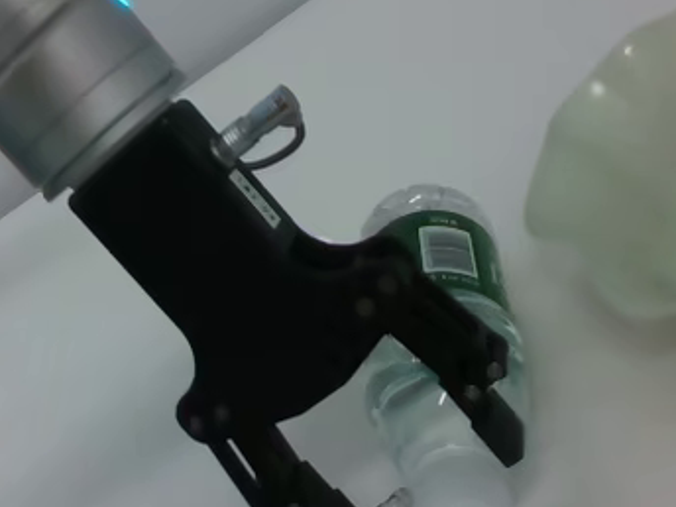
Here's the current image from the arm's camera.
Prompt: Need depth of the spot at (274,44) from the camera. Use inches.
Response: Approximately 33.6 in.

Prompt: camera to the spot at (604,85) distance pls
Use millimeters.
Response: Approximately 512 mm.

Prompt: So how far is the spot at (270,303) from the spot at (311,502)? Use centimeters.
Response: Approximately 8.3 cm.

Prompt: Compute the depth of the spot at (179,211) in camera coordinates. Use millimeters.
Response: Approximately 338 mm.

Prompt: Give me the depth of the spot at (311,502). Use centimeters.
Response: Approximately 39.2 cm.

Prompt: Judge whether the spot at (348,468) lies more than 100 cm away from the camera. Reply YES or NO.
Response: NO.

